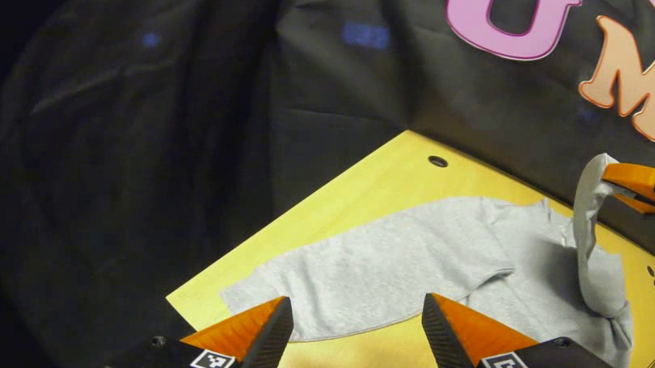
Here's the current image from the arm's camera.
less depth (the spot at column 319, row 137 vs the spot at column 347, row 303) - The spot at column 347, row 303
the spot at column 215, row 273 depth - 0.279 meters
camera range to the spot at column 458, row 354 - 0.071 meters
